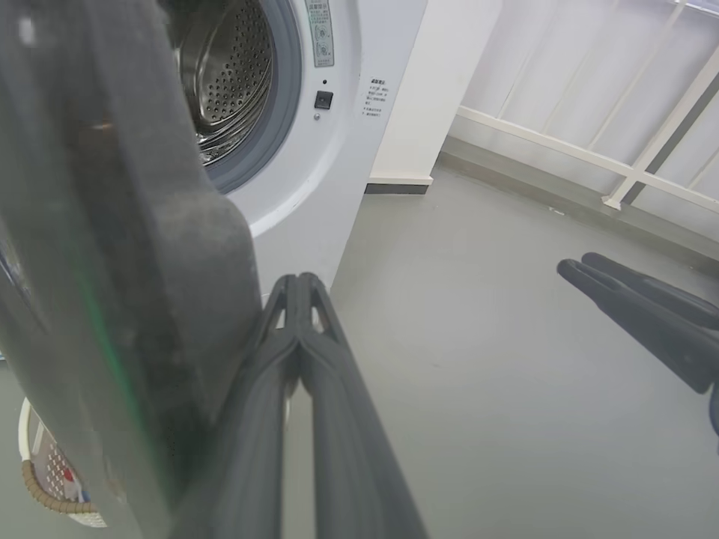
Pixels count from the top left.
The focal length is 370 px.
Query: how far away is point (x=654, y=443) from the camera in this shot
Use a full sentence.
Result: Looking through the camera, point (x=654, y=443) is about 0.84m away.
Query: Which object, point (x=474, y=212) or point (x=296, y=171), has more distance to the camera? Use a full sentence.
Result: From the camera's viewpoint, the farther of point (x=474, y=212) and point (x=296, y=171) is point (x=474, y=212).
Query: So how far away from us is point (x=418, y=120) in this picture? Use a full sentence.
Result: The depth at point (x=418, y=120) is 1.24m.
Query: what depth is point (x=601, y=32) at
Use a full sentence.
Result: Measured from the camera, point (x=601, y=32) is 1.56m away.
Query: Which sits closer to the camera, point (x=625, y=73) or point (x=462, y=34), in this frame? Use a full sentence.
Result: Between point (x=625, y=73) and point (x=462, y=34), the one closer to the camera is point (x=462, y=34).
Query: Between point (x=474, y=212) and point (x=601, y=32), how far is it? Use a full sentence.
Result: The segment joining point (x=601, y=32) and point (x=474, y=212) has a length of 0.95m.
